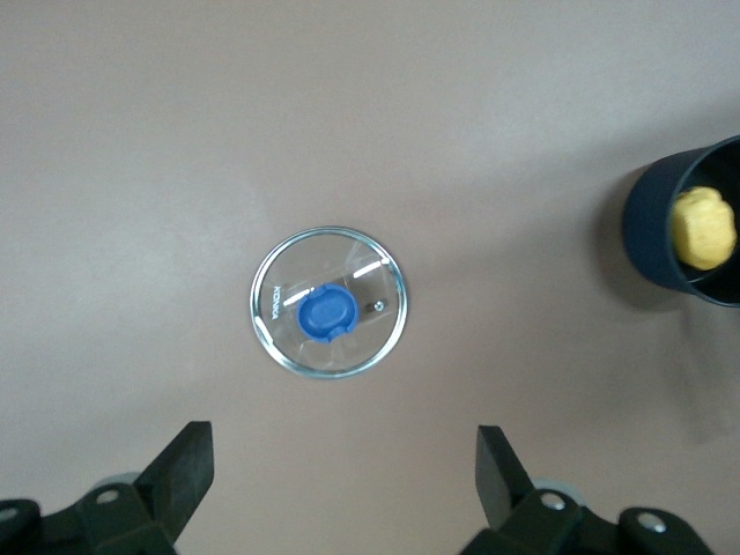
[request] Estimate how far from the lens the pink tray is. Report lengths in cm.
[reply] can't see any pink tray
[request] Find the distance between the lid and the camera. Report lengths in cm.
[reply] approximately 45.0 centimeters
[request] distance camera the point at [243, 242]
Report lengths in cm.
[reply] approximately 48.7 centimeters
